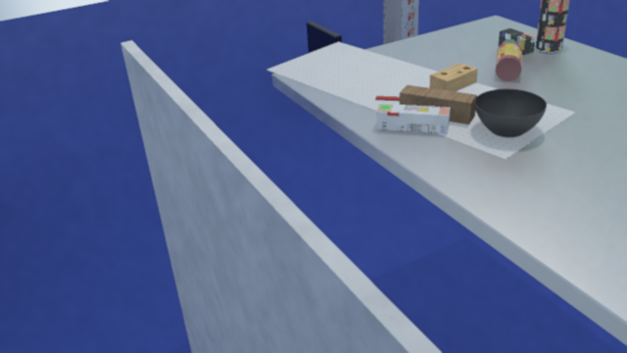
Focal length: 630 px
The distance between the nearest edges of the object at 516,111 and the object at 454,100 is 0.7 cm.
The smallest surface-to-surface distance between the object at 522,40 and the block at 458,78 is 17.4 cm.
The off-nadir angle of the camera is 59 degrees.
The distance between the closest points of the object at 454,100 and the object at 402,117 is 1.3 cm.
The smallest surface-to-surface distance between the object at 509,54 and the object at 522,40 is 1.8 cm.
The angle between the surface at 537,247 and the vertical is 90 degrees.
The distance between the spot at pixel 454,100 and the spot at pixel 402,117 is 9.1 cm.
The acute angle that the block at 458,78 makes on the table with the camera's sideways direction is 37 degrees.
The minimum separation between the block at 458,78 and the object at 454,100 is 6.4 cm.
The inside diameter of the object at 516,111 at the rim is 10.7 cm.
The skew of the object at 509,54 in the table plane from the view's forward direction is 18 degrees.
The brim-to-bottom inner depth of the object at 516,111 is 4.6 cm.
